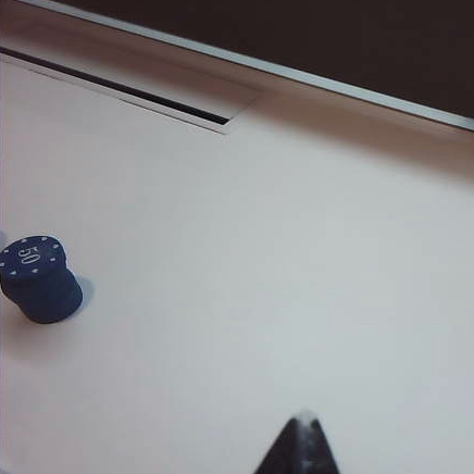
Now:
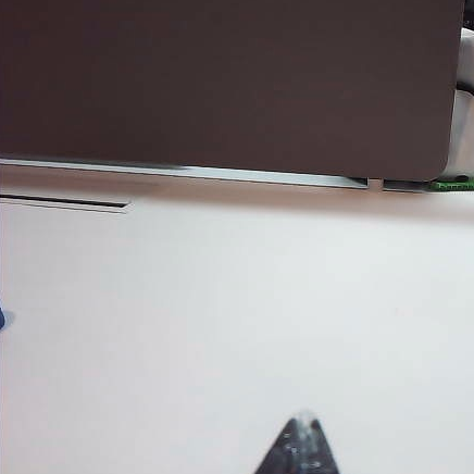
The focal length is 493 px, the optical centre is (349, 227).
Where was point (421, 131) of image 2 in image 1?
out of view
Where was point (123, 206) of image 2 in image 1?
[225, 121]
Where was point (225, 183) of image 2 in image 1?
[341, 100]
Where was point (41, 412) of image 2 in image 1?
[112, 466]
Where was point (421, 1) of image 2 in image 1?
out of view
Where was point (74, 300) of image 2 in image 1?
[160, 275]
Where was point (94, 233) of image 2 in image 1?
[188, 161]
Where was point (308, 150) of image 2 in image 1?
[452, 83]
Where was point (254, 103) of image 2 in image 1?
[397, 9]
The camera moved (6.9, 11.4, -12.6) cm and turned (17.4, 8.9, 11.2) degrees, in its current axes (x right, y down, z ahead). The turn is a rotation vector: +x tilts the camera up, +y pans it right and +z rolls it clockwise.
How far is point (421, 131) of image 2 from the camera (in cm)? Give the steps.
Same point in image 1: out of view, so can't triangulate
Depth by eye: about 67.6 cm
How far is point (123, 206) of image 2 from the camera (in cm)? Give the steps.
Same point in image 1: (225, 121)
Lens distortion: small
Without the rotation = (225, 121) rotated by (-17.4, -8.9, -11.2) degrees = (137, 305)
Parallax in y = 305 - 206 = 99 px
Pixels from centre = 305 - 227 = 78 px
Depth = (focal length * move down - pixels from centre * move ahead) / parallax = (493 * 11.4 - 78 * (-12.6)) / 99 = (5620.2 - (-982.8)) / 99 = 6603 / 99 = 66.7 cm
